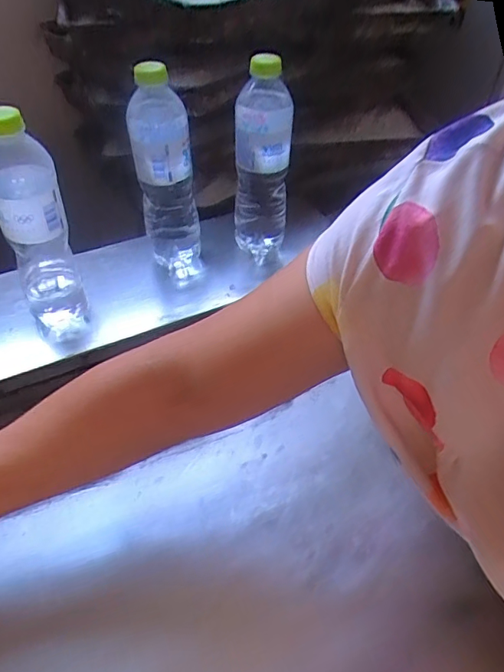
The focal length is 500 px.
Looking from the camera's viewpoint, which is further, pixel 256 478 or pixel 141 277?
pixel 141 277

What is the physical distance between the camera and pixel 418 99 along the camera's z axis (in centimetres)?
94.6

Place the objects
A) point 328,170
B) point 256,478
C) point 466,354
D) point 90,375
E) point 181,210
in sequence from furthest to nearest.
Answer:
point 328,170, point 181,210, point 256,478, point 90,375, point 466,354

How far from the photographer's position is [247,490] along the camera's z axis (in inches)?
19.42

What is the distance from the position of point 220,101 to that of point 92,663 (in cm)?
66.6

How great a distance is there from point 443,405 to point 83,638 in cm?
33.2

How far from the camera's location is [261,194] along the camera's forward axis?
61.7cm

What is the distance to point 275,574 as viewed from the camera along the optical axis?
0.438m

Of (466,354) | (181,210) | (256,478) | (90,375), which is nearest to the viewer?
(466,354)

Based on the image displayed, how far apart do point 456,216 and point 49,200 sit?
0.360m

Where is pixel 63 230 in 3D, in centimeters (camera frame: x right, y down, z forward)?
(-18.5, -10.3, 48.7)

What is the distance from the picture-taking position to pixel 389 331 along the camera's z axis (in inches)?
11.28

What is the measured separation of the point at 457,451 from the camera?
1.009ft

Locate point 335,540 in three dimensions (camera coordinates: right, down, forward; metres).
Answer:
(0.078, 0.190, 0.462)

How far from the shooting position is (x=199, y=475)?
50.2cm

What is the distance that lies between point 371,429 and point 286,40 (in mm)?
586

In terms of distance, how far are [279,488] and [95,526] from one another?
0.180 meters

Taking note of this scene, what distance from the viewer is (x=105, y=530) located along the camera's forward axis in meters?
0.469

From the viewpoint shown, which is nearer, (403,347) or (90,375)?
(403,347)

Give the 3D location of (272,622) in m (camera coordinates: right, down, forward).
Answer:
(0.017, 0.239, 0.414)

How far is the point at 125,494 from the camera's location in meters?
0.489

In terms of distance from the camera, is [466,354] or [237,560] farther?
[237,560]

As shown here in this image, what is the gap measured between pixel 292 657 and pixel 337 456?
19.0 centimetres
